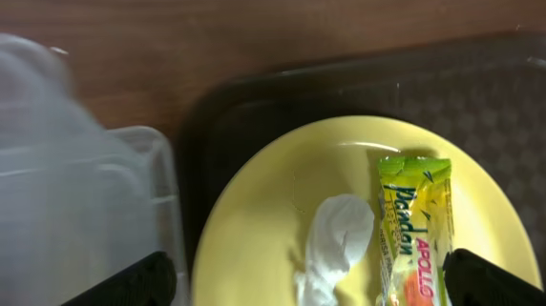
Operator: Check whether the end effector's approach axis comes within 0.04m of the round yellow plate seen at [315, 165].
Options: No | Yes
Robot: Yes
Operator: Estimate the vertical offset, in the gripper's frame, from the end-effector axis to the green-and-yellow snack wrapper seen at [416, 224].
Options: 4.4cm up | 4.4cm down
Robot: 4.4cm down
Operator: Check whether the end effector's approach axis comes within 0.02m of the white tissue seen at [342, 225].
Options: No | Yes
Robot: No
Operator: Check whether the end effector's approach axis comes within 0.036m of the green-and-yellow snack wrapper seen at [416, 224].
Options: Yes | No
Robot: No
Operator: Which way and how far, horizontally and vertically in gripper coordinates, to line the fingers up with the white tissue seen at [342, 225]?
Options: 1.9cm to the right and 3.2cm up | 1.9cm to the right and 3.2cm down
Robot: 1.9cm to the right and 3.2cm down
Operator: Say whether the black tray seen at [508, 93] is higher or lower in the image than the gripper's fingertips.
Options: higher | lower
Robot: higher
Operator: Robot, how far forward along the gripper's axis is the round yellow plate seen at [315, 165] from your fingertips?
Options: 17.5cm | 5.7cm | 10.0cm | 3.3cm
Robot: 10.0cm
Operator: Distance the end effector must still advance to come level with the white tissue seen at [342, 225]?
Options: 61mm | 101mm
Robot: 61mm
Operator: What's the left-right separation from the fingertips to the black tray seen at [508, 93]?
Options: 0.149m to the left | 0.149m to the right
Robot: 0.149m to the right
